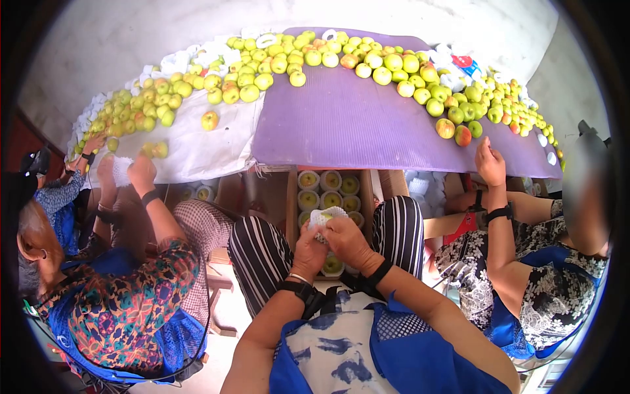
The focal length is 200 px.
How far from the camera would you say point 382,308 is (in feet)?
0.94

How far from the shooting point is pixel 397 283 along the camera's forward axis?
332mm

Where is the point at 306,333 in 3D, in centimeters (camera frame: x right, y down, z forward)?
(-0.5, 22.1, 26.9)

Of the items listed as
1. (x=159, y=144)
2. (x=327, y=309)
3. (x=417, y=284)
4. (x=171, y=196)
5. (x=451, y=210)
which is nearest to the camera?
(x=417, y=284)

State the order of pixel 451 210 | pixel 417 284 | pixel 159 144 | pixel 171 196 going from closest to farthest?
pixel 417 284, pixel 159 144, pixel 451 210, pixel 171 196

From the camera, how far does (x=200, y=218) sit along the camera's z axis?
44.1 centimetres

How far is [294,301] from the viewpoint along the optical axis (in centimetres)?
34.5

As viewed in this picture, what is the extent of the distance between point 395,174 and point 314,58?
537 millimetres

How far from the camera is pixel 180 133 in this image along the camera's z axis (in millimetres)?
590

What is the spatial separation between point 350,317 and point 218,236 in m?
0.41

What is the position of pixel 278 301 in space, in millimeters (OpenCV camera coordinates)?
(-58, 202, 342)

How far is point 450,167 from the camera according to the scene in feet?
1.58

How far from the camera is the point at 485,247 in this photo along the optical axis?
0.36 metres

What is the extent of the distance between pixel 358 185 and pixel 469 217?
1.667ft

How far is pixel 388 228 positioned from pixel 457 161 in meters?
0.33

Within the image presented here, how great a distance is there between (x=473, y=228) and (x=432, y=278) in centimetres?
29.4

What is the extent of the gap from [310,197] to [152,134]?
0.71 meters

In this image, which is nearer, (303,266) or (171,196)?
(303,266)

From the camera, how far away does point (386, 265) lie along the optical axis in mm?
405

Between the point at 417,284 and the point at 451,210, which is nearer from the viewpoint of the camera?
the point at 417,284

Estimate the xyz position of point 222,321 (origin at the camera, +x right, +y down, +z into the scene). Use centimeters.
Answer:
(-40.1, 58.7, 73.9)

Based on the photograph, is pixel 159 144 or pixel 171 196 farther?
pixel 171 196

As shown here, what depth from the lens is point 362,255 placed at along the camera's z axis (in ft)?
1.27
